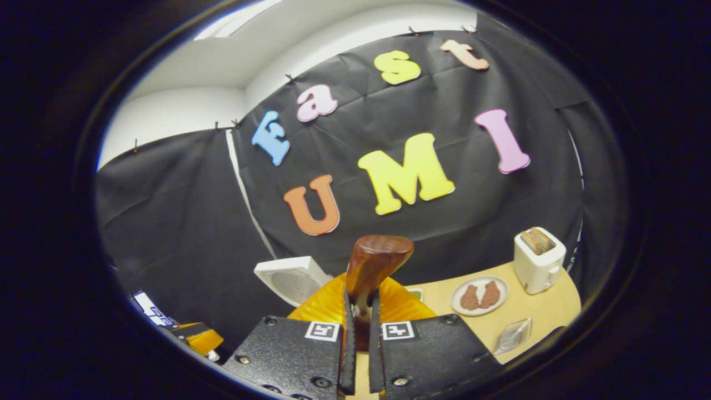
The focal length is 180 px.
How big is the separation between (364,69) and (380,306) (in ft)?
3.454

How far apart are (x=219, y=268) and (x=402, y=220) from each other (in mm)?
1158

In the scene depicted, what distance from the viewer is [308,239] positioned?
93.8cm

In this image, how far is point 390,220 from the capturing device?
78.8 cm

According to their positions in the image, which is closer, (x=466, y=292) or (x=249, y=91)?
(x=466, y=292)

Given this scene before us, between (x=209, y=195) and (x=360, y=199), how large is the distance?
2.926 ft

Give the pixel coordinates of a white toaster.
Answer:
[537,258]

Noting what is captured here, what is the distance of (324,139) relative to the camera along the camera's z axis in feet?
2.704

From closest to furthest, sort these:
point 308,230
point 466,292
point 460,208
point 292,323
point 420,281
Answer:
point 292,323
point 466,292
point 460,208
point 420,281
point 308,230

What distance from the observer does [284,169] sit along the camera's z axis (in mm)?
918

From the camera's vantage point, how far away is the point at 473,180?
0.620m

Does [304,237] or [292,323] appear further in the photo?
[304,237]

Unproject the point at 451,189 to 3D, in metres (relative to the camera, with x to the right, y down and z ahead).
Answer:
(0.390, -0.068, 0.669)

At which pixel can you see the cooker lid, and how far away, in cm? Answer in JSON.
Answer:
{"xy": [292, 281], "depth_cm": 42.2}

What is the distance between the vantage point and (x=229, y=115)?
1042mm

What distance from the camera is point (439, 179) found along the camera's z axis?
26.95 inches

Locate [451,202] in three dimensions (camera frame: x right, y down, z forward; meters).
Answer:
(0.394, -0.005, 0.673)

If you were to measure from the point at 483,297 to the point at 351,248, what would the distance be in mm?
659

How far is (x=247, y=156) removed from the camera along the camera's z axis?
1.001m
